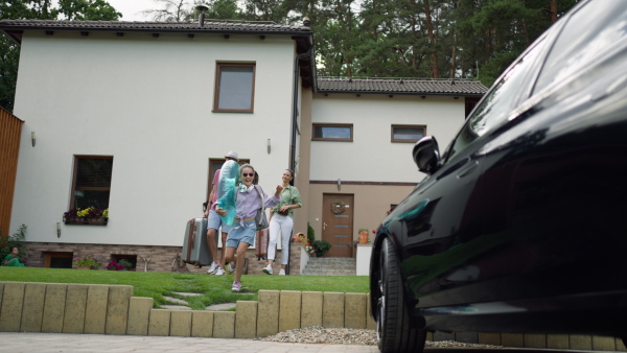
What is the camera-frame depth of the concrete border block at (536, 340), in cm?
532.4
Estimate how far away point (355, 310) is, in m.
5.812
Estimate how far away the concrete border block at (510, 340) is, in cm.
535.9
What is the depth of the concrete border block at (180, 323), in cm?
580.1
